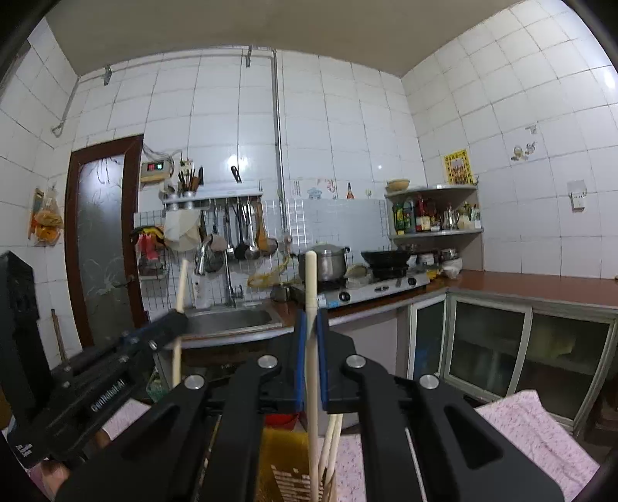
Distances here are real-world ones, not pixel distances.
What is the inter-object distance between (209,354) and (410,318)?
956mm

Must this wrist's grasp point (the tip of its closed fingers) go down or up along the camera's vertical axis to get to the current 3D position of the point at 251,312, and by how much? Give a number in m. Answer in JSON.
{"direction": "down", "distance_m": 0.256}

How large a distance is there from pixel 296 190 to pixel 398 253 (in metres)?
0.741

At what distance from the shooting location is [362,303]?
3.552 feet

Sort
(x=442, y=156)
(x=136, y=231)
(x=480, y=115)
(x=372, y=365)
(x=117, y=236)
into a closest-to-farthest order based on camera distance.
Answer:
(x=372, y=365) → (x=136, y=231) → (x=117, y=236) → (x=480, y=115) → (x=442, y=156)

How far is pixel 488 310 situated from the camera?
3.115 feet

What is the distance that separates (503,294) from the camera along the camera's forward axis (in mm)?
861

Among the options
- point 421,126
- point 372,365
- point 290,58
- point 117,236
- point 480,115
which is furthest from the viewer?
point 421,126

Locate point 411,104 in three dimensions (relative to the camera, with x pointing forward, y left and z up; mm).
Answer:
(1848, -1001, 1463)

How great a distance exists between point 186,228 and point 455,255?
183.6cm

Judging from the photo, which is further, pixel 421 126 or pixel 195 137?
pixel 421 126

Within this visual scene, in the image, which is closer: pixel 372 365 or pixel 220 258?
pixel 372 365

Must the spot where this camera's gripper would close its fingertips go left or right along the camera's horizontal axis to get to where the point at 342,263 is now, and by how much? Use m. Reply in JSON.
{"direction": "right", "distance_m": 0.159}

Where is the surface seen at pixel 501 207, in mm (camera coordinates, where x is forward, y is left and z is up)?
(1244, -1345, 321)

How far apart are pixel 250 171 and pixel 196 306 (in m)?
0.878

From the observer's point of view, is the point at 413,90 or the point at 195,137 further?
the point at 413,90

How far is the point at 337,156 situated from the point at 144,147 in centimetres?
133.8

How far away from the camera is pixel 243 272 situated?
133.8 cm

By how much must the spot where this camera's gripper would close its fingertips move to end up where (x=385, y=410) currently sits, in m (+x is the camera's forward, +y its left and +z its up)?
(-0.079, -0.019, -0.005)

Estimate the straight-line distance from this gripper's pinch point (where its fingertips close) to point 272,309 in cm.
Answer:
106.4

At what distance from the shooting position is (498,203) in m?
1.264

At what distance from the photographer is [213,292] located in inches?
51.06

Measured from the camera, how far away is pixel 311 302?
127 millimetres

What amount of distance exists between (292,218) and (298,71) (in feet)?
4.043

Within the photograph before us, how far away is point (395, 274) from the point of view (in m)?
1.276

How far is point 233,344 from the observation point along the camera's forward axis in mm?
872

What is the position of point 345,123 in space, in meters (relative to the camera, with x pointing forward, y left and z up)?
(1.632, -0.271, 1.004)
